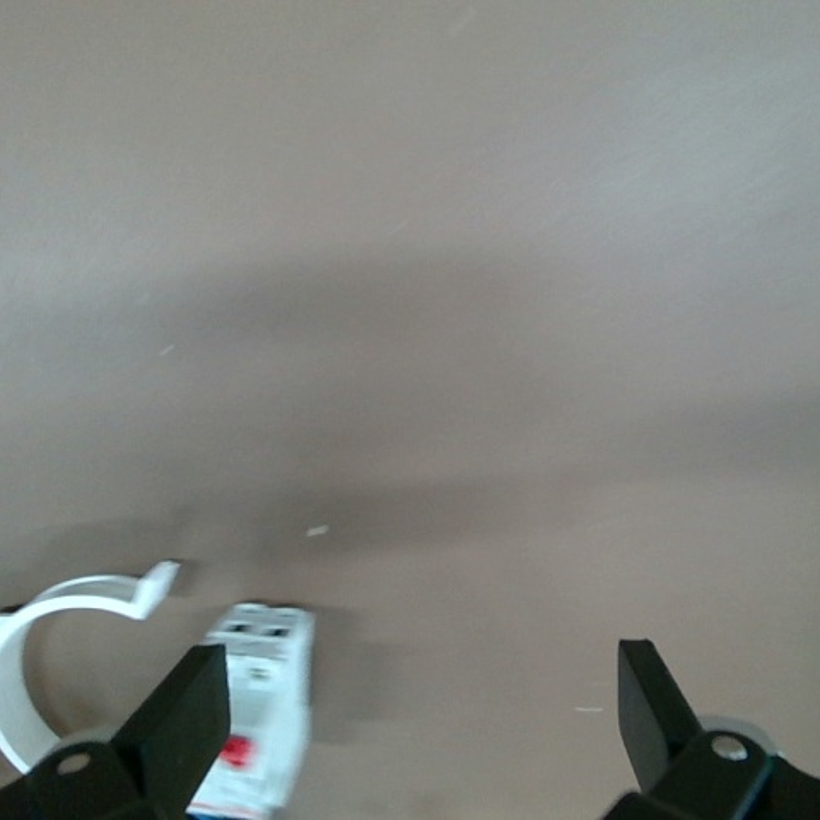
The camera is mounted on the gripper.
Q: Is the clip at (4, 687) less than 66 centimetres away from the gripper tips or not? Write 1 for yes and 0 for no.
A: 1
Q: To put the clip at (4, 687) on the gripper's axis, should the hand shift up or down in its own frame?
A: down
